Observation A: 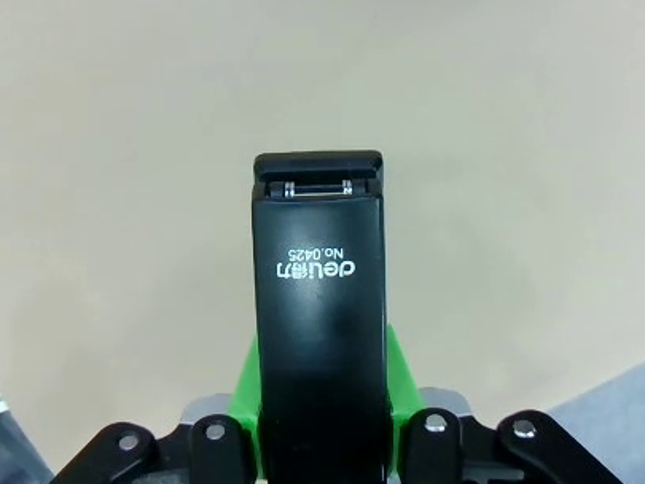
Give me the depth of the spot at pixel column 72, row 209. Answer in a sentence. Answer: From the viewpoint of this photo, the spot at pixel column 72, row 209 is 368 mm away.
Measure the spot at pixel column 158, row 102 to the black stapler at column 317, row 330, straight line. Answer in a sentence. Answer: Taking depth into account, the spot at pixel column 158, row 102 and the black stapler at column 317, row 330 are 279 mm apart.
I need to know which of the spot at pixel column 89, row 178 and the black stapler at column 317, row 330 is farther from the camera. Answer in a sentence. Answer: Depth comparison of the spot at pixel column 89, row 178 and the black stapler at column 317, row 330: the farther is the spot at pixel column 89, row 178.
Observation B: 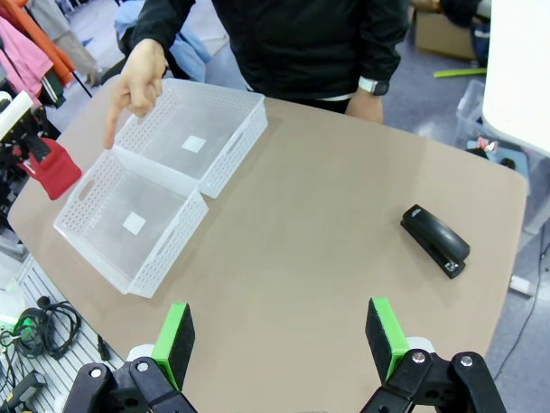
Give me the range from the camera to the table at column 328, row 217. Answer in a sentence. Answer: The camera sees the table at column 328, row 217 at a depth of 524 mm.
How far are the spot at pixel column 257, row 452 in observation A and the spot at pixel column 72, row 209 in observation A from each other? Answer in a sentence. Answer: The actual distance between the spot at pixel column 257, row 452 in observation A and the spot at pixel column 72, row 209 in observation A is close to 303 mm.
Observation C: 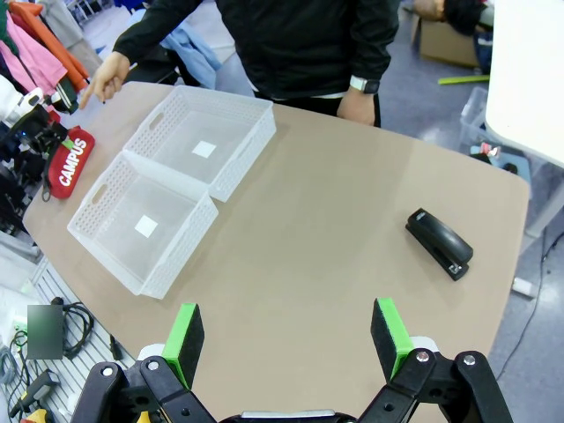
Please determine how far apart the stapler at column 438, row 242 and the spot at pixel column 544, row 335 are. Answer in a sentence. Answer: Measured in 3D, the distance from the stapler at column 438, row 242 to the spot at pixel column 544, row 335 is 1223 mm.
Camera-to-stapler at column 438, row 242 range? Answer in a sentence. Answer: The stapler at column 438, row 242 sits 416 mm from the camera.
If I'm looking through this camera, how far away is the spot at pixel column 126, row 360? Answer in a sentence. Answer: The z-distance from the camera to the spot at pixel column 126, row 360 is 633 mm.
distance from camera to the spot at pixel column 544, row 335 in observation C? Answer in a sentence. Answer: The distance from the camera to the spot at pixel column 544, row 335 in observation C is 1012 mm.
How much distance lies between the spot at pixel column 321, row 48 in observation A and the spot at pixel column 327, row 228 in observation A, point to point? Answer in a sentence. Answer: The straight-line distance between the spot at pixel column 321, row 48 in observation A and the spot at pixel column 327, row 228 in observation A is 262 mm.
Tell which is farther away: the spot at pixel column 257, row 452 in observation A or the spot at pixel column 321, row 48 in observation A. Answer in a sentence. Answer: Looking at the spot at pixel column 257, row 452 in observation A and the spot at pixel column 321, row 48 in observation A, the one further back is the spot at pixel column 321, row 48 in observation A.
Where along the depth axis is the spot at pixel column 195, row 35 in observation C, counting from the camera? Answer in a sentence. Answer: The spot at pixel column 195, row 35 in observation C lies at roughly 1950 mm from the camera.
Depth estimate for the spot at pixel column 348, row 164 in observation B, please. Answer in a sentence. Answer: Seen from the camera, the spot at pixel column 348, row 164 in observation B lies at a depth of 564 mm.
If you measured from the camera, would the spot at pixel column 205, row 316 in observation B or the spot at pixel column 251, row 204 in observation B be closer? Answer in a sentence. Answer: Out of the spot at pixel column 205, row 316 in observation B and the spot at pixel column 251, row 204 in observation B, closest to the camera is the spot at pixel column 205, row 316 in observation B.
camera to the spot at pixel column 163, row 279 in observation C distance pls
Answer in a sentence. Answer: In camera coordinates, the spot at pixel column 163, row 279 in observation C has a depth of 512 mm.
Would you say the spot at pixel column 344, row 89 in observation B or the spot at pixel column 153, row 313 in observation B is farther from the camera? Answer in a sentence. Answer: Of the spot at pixel column 344, row 89 in observation B and the spot at pixel column 153, row 313 in observation B, the one sitting further away is the spot at pixel column 344, row 89 in observation B.
